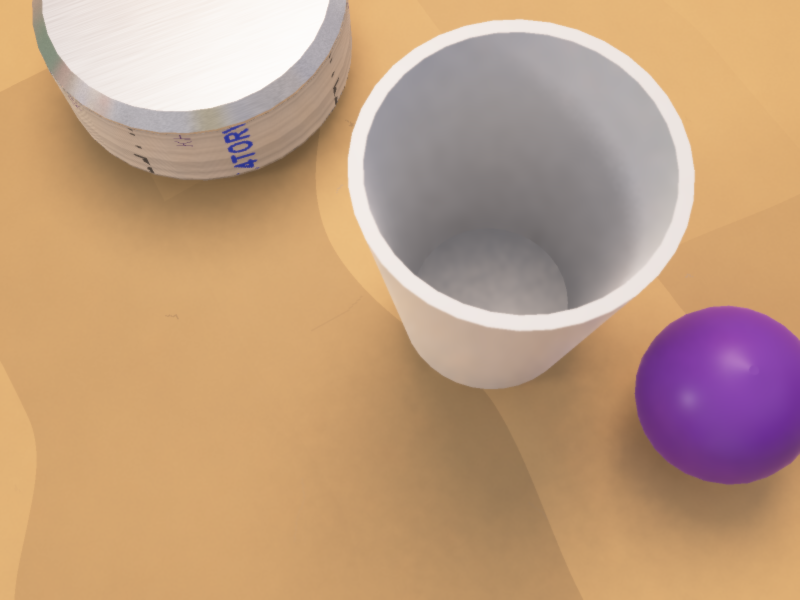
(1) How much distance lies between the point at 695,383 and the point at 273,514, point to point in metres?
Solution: 0.109 m.
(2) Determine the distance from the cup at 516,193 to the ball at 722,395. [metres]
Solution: 0.074 m.
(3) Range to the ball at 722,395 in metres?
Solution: 0.224 m.
